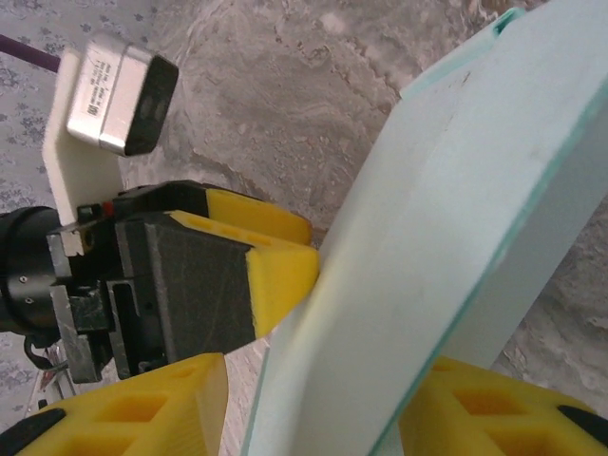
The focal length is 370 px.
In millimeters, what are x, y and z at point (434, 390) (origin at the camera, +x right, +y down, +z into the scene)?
(24, 30, 69)

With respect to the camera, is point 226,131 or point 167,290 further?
point 226,131

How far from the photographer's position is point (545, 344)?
0.143 meters

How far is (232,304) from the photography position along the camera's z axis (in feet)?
0.436

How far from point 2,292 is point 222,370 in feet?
0.391

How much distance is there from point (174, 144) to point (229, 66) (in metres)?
0.115

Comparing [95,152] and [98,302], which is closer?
[98,302]

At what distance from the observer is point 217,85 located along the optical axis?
1.260ft

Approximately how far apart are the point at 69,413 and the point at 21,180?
635mm

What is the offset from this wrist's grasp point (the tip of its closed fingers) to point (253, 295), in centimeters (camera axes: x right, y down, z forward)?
(-2.0, -1.1, 4.0)

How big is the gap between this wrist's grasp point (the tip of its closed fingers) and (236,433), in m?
0.200

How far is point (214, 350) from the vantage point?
13.6 centimetres

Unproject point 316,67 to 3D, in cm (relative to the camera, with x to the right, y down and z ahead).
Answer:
(0.9, -12.0, 27.6)

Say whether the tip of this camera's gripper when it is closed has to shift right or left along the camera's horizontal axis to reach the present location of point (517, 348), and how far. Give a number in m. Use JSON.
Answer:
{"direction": "right", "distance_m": 0.085}

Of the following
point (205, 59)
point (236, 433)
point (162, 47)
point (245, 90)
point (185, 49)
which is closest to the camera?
point (236, 433)

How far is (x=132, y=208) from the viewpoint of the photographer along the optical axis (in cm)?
15.6

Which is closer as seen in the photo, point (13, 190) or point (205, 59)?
point (205, 59)

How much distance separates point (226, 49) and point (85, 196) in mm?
289

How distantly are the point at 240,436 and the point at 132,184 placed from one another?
0.370 meters

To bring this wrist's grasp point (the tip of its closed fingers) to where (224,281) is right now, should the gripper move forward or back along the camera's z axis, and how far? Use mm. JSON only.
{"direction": "forward", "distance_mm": 38}

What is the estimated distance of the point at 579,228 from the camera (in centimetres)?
14.1

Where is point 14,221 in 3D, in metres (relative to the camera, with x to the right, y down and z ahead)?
(-0.127, -0.003, 0.160)

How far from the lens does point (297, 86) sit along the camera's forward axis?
0.287 m

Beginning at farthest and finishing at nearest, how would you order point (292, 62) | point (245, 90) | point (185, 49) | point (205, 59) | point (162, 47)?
point (162, 47) → point (185, 49) → point (205, 59) → point (245, 90) → point (292, 62)

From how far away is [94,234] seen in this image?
14.1cm

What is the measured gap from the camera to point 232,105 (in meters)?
0.353

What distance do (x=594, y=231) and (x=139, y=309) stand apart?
0.566 ft
